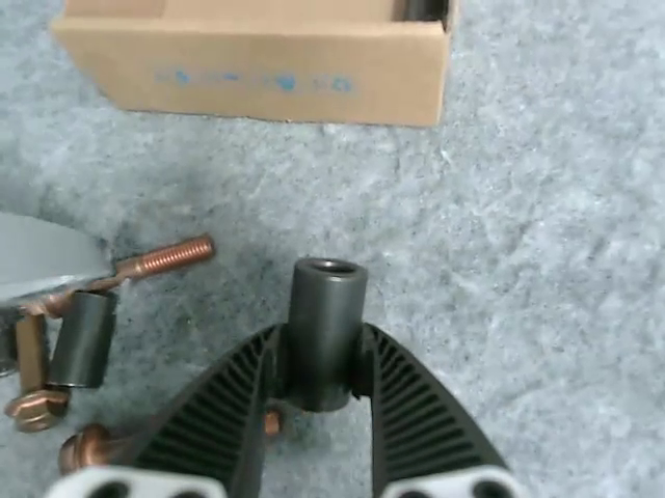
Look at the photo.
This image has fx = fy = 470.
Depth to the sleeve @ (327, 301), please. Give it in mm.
117 millimeters
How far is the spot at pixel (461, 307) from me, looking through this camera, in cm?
16.8 centimeters
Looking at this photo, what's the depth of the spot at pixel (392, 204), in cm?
18.7 centimeters
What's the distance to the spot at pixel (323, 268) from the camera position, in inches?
5.1 inches
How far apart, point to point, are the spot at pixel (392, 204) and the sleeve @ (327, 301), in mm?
80 millimeters
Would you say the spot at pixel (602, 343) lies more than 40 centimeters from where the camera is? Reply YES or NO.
NO
